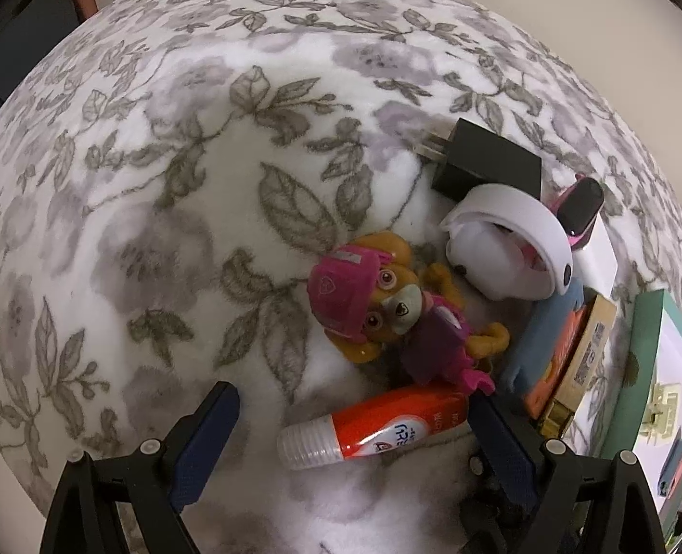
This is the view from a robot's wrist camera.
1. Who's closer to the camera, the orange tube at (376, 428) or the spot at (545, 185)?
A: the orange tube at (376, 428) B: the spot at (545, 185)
A
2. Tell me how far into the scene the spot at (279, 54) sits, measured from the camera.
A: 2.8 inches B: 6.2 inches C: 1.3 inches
B
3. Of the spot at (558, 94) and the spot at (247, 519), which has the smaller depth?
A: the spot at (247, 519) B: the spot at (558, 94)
A
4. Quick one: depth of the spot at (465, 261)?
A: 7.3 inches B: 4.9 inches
B
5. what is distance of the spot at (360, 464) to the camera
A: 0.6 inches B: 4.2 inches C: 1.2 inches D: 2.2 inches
B
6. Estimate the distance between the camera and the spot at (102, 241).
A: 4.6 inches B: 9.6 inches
A
